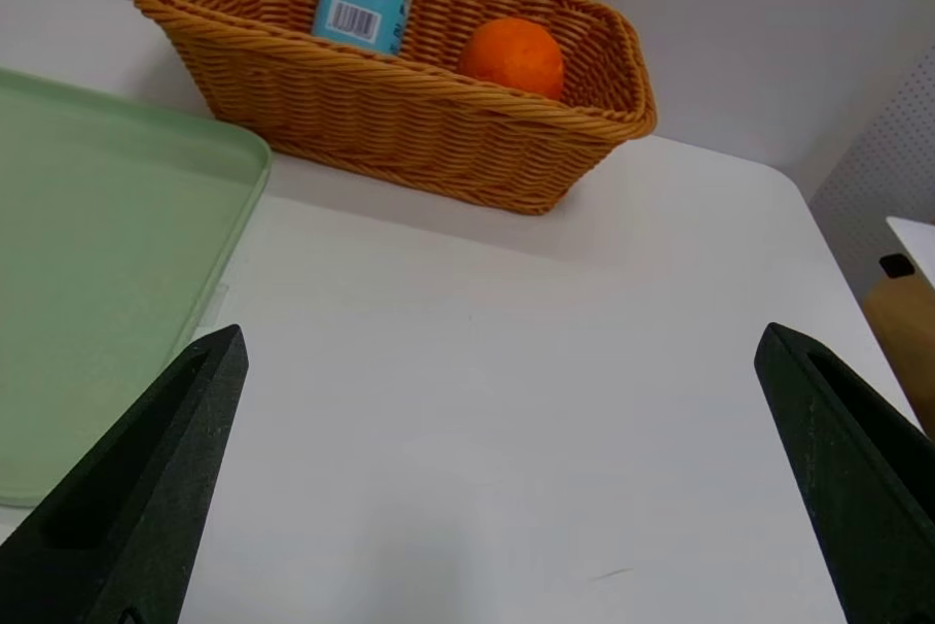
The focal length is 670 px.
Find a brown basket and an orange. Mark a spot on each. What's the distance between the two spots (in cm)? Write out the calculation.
Brown basket: pixel (379, 114), depth: about 38.4 cm
Orange: pixel (511, 58), depth: about 41.6 cm
Offset across the image: about 9.3 cm
Depth offset = 41.6 - 38.4 = 3.2 cm
Straight-line distance = sqrt(offset across the image^2 + depth offset^2) = sqrt(9.3^2 + 3.2^2) = 9.8 cm
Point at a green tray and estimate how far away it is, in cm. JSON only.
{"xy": [12, 209], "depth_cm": 33.8}
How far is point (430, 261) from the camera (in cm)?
39.2
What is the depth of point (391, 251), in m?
0.390
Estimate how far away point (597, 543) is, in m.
0.287
